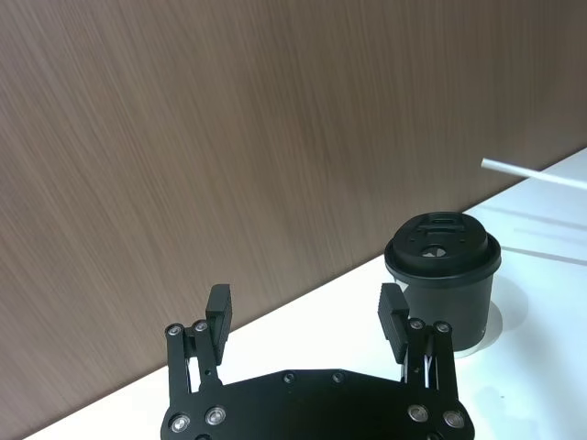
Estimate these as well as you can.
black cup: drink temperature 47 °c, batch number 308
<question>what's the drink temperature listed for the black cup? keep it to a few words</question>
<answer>47 °c</answer>
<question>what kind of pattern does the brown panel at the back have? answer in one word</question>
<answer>woodgrain</answer>
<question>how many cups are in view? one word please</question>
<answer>one</answer>
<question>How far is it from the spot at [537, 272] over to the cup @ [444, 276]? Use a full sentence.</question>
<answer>Taking depth into account, the spot at [537, 272] and the cup @ [444, 276] are 0.189 meters apart.</answer>
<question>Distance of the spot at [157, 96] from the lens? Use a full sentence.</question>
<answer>The spot at [157, 96] has a depth from the camera of 0.318 meters.</answer>
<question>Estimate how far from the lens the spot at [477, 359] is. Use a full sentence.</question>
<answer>The spot at [477, 359] has a depth from the camera of 0.303 meters.</answer>
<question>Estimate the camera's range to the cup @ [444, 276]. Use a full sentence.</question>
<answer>The distance from the camera to the cup @ [444, 276] is 0.260 meters.</answer>
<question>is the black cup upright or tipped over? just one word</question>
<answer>upright</answer>
